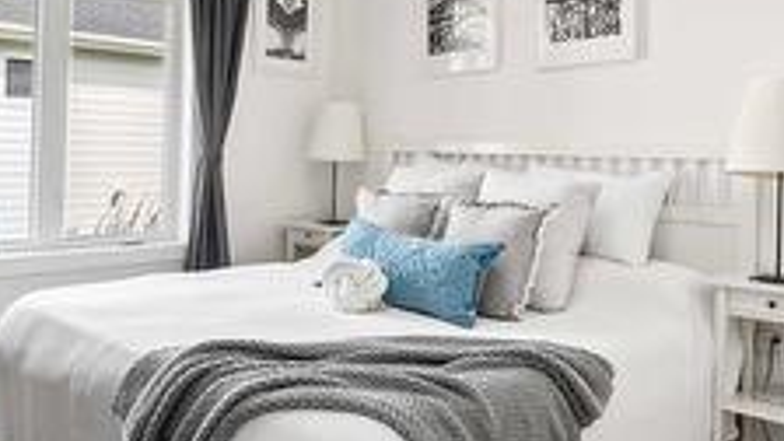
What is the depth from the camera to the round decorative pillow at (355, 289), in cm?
252.5
